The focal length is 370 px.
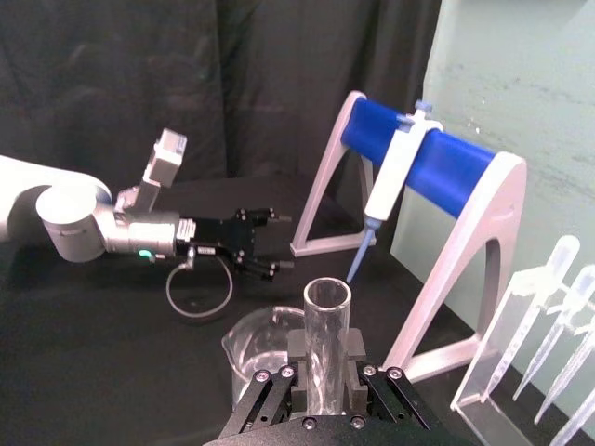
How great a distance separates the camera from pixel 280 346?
1.208 feet

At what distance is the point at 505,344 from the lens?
0.35 metres

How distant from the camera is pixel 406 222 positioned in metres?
1.06

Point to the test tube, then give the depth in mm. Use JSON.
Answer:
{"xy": [325, 325], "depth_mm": 131}

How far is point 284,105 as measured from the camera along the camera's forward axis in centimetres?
86.3

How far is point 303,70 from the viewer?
2.720 feet

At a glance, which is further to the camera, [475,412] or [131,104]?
[131,104]

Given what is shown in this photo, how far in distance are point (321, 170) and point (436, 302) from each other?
29.5 cm

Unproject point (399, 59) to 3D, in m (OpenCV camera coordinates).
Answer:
(0.236, -0.378, 0.839)

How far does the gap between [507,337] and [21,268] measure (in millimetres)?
649

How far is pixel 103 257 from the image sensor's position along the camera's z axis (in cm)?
58.8

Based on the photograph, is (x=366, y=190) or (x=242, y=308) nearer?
(x=242, y=308)

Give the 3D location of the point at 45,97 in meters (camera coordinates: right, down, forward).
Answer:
(-0.475, -0.239, 0.684)

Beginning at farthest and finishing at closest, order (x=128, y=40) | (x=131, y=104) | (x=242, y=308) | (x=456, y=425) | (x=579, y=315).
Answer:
(x=131, y=104) > (x=128, y=40) > (x=242, y=308) > (x=456, y=425) > (x=579, y=315)

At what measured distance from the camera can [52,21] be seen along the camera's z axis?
24.83 inches

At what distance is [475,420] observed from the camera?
39.3cm

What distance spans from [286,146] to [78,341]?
633 millimetres

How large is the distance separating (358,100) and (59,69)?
553 millimetres
